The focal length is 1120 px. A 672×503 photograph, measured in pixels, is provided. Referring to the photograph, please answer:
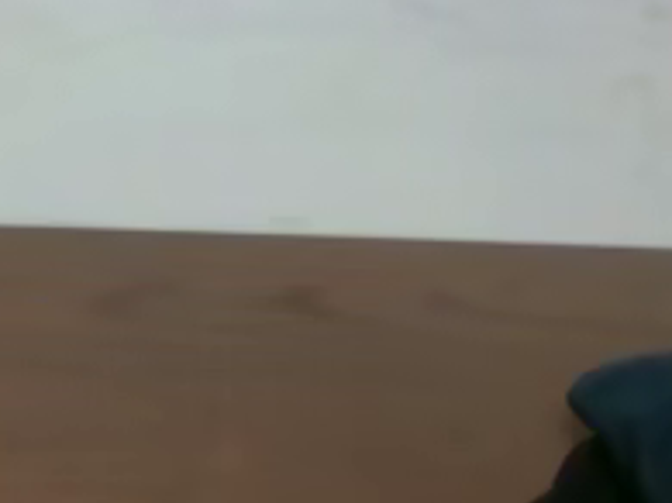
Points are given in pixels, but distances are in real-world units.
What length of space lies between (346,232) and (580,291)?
12.5cm

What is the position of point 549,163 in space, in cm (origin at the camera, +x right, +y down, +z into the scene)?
(10.9, -4.4, 62.7)

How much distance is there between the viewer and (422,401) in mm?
482

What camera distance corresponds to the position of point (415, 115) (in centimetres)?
60.3

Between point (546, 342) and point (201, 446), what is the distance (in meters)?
0.192

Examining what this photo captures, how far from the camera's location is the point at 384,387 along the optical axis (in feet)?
1.608

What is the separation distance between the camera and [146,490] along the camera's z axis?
399 mm

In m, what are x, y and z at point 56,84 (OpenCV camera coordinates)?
(-0.141, -0.084, 0.562)

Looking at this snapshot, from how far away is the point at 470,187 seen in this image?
0.625m

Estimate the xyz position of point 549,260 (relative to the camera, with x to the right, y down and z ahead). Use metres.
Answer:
(0.113, 0.007, 0.639)

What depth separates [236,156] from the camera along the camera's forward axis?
59.4 centimetres

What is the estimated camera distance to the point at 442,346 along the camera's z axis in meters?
0.530

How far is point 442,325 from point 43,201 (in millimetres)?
218

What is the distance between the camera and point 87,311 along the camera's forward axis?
51.9 centimetres

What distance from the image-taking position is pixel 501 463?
0.448m

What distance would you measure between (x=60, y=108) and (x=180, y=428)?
0.679ft
